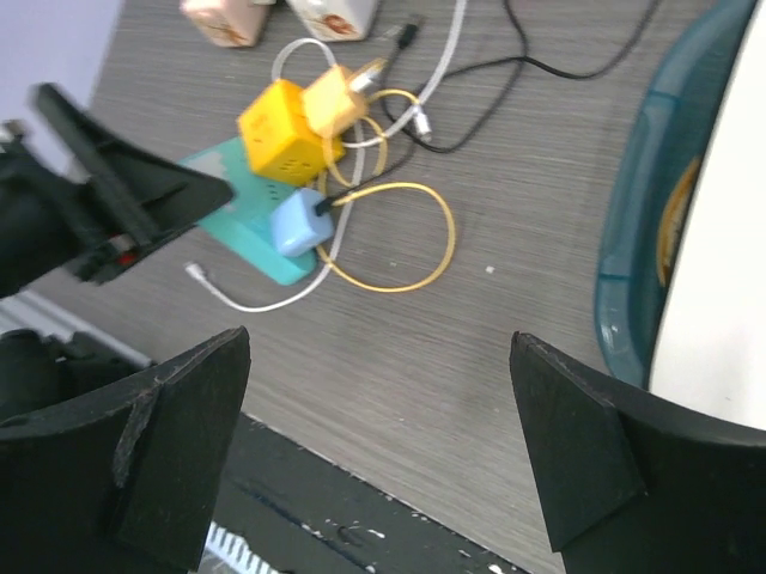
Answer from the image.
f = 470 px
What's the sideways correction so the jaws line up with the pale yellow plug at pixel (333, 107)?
Roughly 3.9 cm left for the pale yellow plug at pixel (333, 107).
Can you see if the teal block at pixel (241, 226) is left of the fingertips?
yep
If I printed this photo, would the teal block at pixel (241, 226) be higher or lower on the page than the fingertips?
The teal block at pixel (241, 226) is higher in the photo.
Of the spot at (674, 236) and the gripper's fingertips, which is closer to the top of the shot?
The spot at (674, 236) is closer to the top edge than the gripper's fingertips.
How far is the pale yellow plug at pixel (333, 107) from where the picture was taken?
I'd say 36.8 cm.
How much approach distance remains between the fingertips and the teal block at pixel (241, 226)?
Looks like 18.7 cm.
